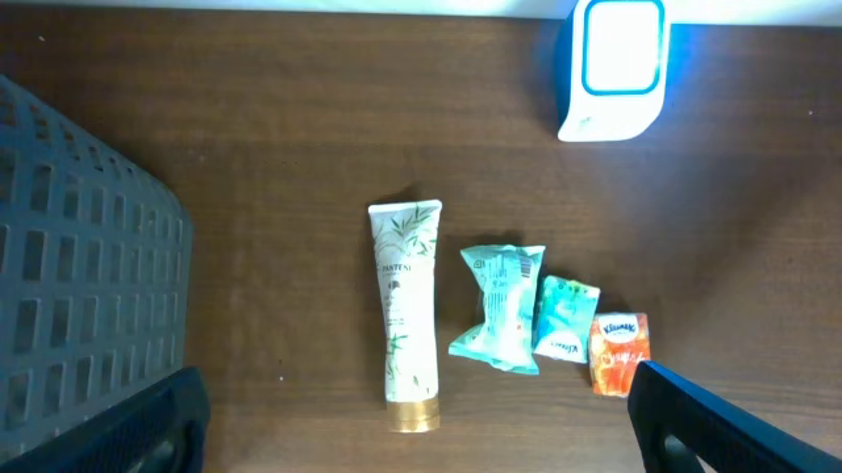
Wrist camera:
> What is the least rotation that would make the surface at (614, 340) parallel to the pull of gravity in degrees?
80
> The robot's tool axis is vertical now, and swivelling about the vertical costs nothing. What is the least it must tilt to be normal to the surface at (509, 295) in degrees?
11
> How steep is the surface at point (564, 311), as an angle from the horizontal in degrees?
4
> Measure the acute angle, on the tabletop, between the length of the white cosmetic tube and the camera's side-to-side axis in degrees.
90
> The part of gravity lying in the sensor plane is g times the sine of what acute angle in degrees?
7
